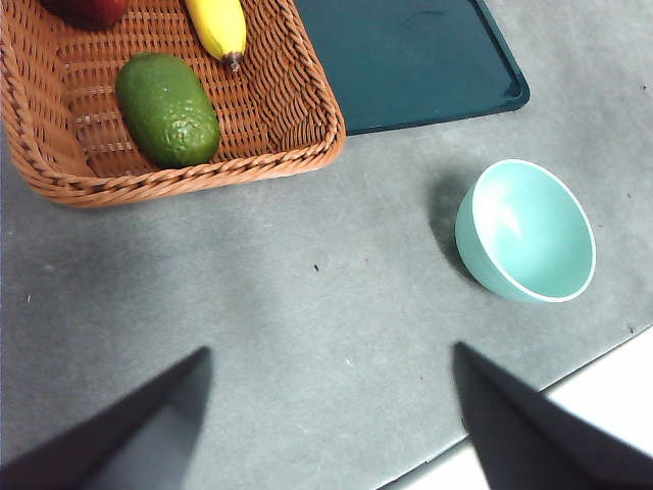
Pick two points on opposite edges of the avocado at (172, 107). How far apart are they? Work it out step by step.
Actual size ≈ 5.2 cm
Endpoints: (128, 127), (205, 93)
Size in the image = √((205 - 128)² + (127 - 93)²) = 84 px
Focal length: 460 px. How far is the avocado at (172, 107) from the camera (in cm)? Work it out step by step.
Distance = focal length × actual size / size in the image = 460 × 5.2 / 84 = 28.5 cm
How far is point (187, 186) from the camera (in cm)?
26.7
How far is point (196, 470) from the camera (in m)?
0.27
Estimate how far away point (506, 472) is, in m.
0.09
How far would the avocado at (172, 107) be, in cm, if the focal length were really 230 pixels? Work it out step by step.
Distance = focal length × actual size / size in the image = 230 × 5.2 / 84 = 14.2 cm
